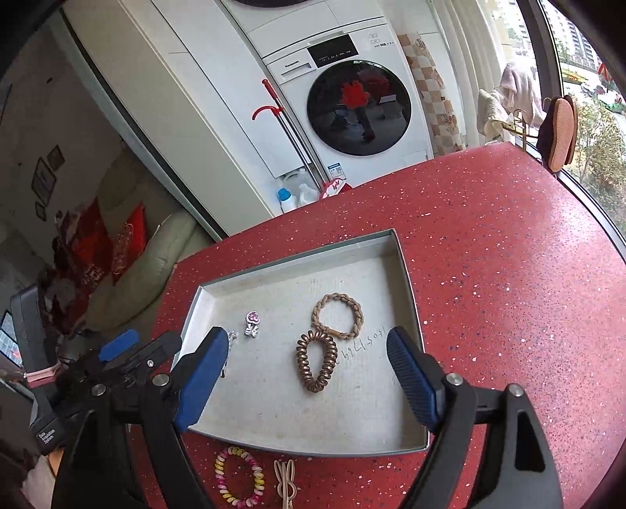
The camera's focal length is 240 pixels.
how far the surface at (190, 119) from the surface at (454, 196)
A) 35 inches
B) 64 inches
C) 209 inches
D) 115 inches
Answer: A) 35 inches
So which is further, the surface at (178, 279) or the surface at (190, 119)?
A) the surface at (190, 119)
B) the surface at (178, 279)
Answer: A) the surface at (190, 119)
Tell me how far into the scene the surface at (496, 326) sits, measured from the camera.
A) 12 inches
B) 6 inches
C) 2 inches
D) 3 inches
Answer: B) 6 inches
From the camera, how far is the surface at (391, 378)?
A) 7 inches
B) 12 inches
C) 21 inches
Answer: A) 7 inches
